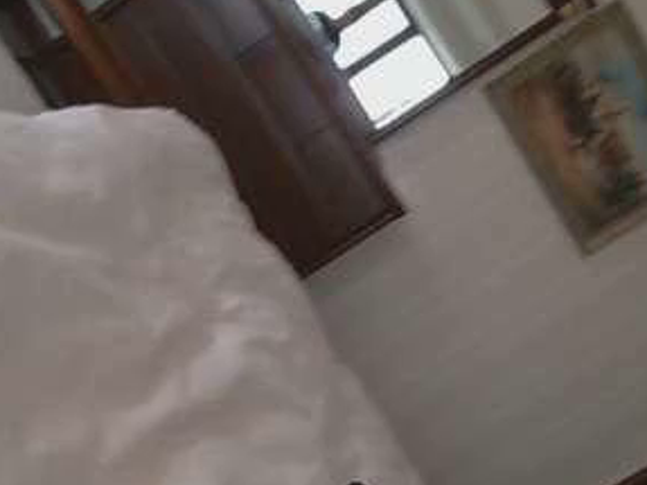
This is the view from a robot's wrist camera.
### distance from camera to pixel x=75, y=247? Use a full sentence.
In this image, the depth of pixel x=75, y=247 is roughly 2.3 ft.

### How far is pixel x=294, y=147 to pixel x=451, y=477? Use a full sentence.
The actual distance between pixel x=294, y=147 and pixel x=451, y=477 is close to 5.4 ft.

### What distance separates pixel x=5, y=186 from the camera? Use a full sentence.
The scene depth at pixel x=5, y=186 is 2.1 ft.

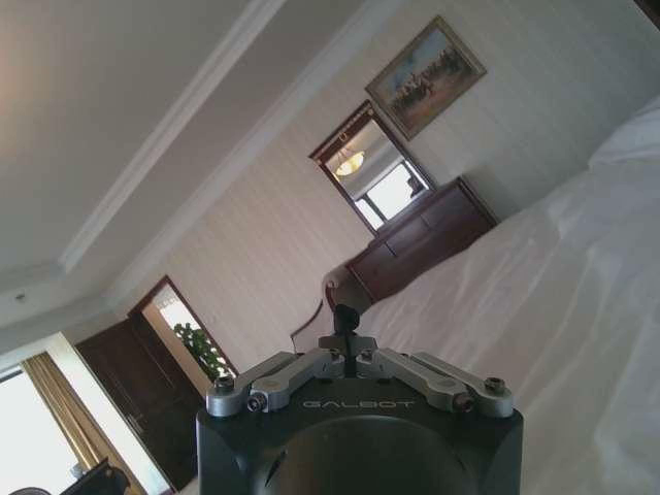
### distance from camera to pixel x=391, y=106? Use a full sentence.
In this image, the depth of pixel x=391, y=106 is roughly 11.4 ft.

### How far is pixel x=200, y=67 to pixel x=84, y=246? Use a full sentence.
The actual distance between pixel x=200, y=67 and pixel x=84, y=246 is close to 6.7 ft.

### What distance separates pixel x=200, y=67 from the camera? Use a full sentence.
The scene depth at pixel x=200, y=67 is 9.4 ft.

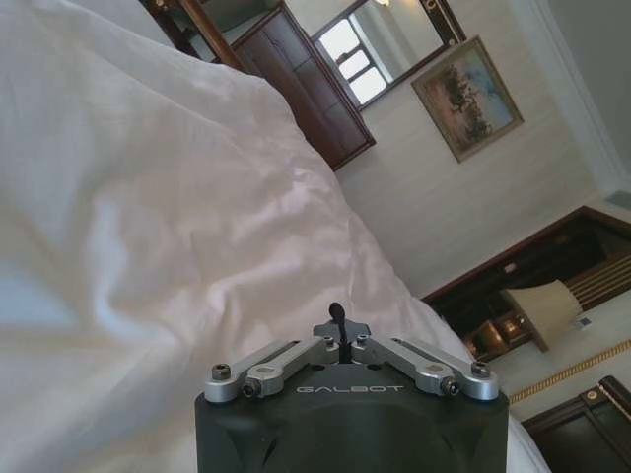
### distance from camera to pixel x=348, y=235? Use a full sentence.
In this image, the depth of pixel x=348, y=235 is roughly 3.1 ft.

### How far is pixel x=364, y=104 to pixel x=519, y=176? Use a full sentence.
The actual distance between pixel x=364, y=104 and pixel x=519, y=176 is close to 4.9 ft.

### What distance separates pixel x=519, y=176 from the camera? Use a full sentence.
The scene depth at pixel x=519, y=176 is 11.1 ft.

